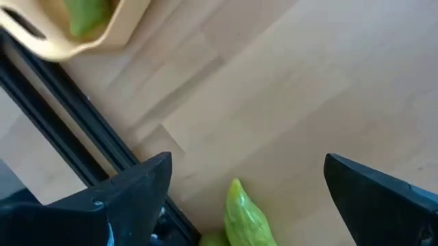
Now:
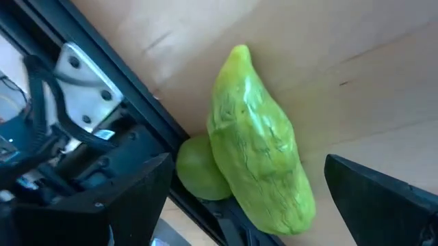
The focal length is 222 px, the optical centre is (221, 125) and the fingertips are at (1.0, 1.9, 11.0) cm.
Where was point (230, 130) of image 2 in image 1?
[238, 221]
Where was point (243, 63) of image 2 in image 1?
[239, 187]
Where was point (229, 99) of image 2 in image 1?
[235, 205]
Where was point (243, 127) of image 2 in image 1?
[244, 218]
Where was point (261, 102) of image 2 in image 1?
[249, 205]
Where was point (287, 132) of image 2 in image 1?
[263, 219]
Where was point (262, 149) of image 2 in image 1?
[255, 228]
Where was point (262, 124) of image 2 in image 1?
[252, 216]
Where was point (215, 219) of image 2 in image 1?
out of view
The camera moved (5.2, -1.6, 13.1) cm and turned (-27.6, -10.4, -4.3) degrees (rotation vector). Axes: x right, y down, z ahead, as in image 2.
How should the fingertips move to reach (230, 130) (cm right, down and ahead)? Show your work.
Same point in image 1: (238, 221)
Lens distortion: small
Corrected for the turn = (238, 221) rotated by (27.6, 10.4, 4.3) degrees = (274, 112)
Shift in x = 274 − 230 = 44 px
Pixels from centre = 274 − 221 = 53 px
Depth = (focal length × move right − pixels from centre × move ahead) / shift = (222 × 5.2 − 53 × 13.1) / 44 = (1154.4 − 694.3) / 44 = 460.1 / 44 = 10.5 cm
Right of the camera = (x − centre x) × depth / focal length = (230 − 221) × 10.5 / 222 = 0.4 cm
Down from the camera = (y − centre y) × depth / focal length = (130 − 125) × 10.5 / 222 = 0.2 cm
Offset = (right, down, depth) − fingertips = (0.4, 0.2, 10.5) − (1.0, 1.9, 11.0) = (-0.6, -1.7, -0.5) cm
Is that point where the fingertips would close? maybe
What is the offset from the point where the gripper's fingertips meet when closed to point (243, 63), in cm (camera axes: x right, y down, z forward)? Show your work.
Same point in image 1: (239, 187)
Lens distortion: small
Corrected for the turn = (239, 187) rotated by (27.6, 10.4, 4.3) degrees = (280, 81)
Shift in x = 280 − 243 = 37 px
Pixels from centre = 280 − 221 = 59 px
Depth = (focal length × move right − pixels from centre × move ahead) / shift = (222 × 5.2 − 59 × 13.1) / 37 = (1154.4 − 772.9) / 37 = 381.5 / 37 = 10.3 cm
Right of the camera = (x − centre x) × depth / focal length = (243 − 221) × 10.3 / 222 = 1.0 cm
Down from the camera = (y − centre y) × depth / focal length = (63 − 125) × 10.3 / 222 = -2.9 cm
Offset = (right, down, depth) − fingertips = (1.0, -2.9, 10.3) − (1.0, 1.9, 11.0) = (0.0, -4.8, -0.7) cm
Is that point where the fingertips would close? no
